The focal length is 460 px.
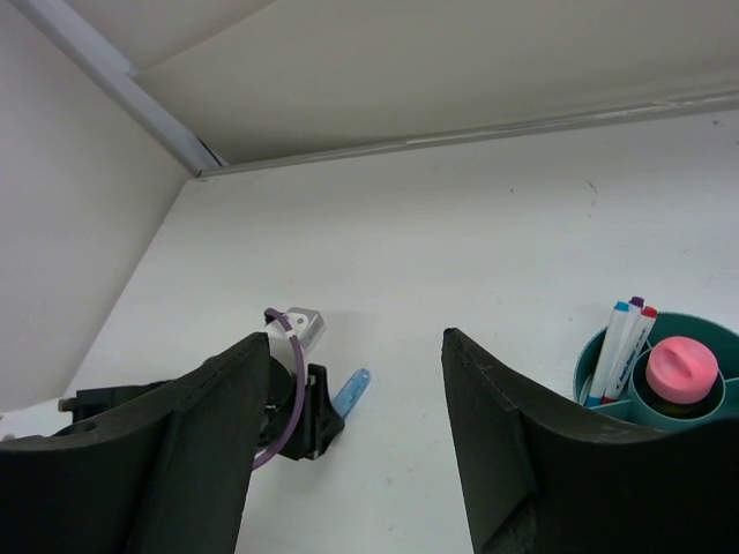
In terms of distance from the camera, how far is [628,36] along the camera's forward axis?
23.25 inches

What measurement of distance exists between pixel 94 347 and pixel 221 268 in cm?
28.1

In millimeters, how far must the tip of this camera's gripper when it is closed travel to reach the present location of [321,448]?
378

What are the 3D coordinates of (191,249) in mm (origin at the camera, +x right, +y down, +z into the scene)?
(-350, -59, 883)

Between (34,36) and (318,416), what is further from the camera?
(34,36)

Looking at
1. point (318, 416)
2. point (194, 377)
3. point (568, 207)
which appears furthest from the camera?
point (568, 207)

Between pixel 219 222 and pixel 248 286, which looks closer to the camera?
pixel 248 286

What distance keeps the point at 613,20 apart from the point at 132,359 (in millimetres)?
878

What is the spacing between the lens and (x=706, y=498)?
1.44 inches

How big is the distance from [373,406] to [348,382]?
46mm

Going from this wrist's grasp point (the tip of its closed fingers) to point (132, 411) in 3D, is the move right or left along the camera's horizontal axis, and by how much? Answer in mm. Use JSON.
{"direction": "left", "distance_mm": 40}

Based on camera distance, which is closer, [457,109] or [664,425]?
[664,425]

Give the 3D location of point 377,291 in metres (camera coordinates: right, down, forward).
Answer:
(0.007, 0.016, 0.656)

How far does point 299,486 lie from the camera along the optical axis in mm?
540

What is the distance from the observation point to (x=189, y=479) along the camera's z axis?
0.084 meters

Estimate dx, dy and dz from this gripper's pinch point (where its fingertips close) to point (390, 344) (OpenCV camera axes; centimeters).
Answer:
(3.0, 6.5, 45.1)

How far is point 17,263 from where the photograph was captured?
753mm

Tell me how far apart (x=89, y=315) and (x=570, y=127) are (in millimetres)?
901

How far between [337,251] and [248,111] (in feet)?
1.265

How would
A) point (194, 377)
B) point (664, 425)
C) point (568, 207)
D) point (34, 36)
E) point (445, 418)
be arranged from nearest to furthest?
point (194, 377)
point (664, 425)
point (445, 418)
point (568, 207)
point (34, 36)

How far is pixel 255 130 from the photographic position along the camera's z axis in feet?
3.126

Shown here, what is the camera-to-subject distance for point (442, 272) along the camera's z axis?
2.070 ft

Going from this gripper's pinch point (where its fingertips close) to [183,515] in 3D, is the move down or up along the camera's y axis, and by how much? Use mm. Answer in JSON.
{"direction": "down", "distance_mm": 23}

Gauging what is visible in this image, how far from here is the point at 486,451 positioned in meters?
0.093

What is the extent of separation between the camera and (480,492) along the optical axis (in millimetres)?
98

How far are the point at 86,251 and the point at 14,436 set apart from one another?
0.640m

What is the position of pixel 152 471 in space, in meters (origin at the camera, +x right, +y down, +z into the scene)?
(-0.034, 0.030, 0.071)
